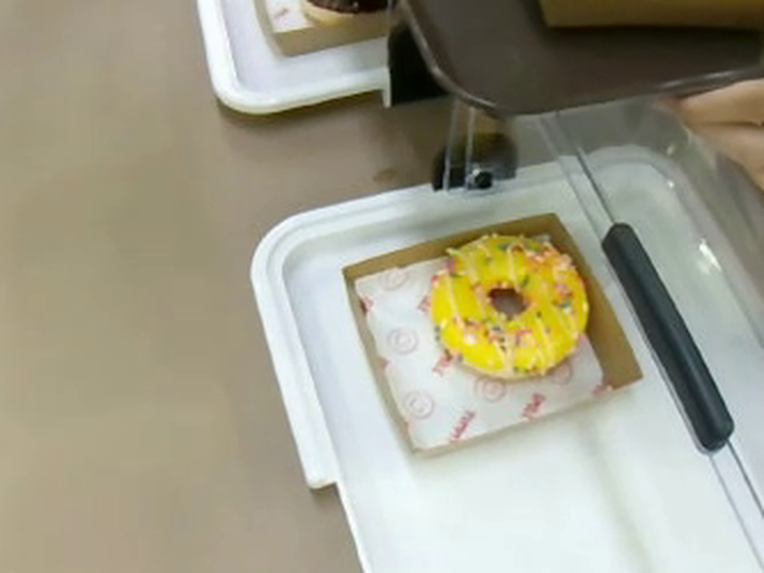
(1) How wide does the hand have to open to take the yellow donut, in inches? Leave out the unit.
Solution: 3.6
